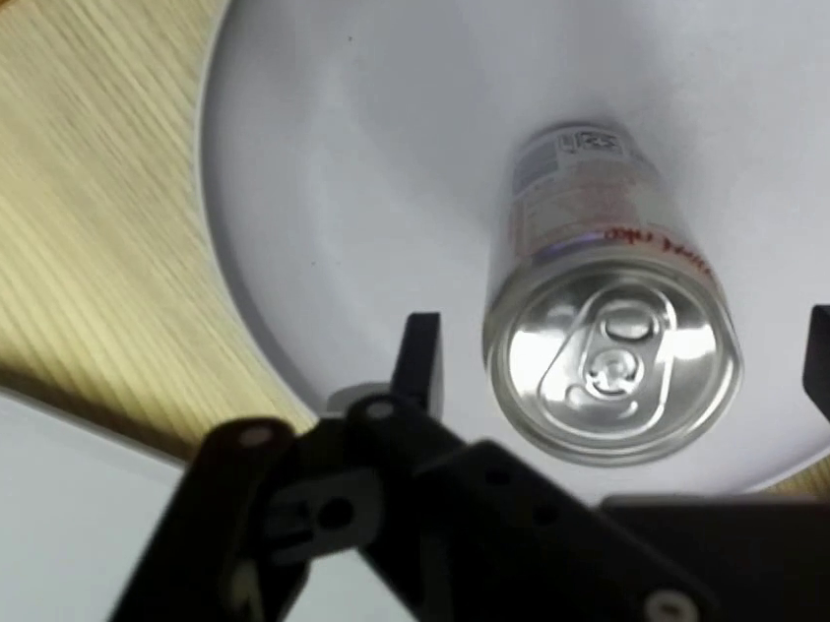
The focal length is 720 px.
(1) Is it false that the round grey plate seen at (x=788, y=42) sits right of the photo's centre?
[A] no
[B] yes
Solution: [A]
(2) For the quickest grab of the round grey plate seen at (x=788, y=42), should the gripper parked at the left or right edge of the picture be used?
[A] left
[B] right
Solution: [B]
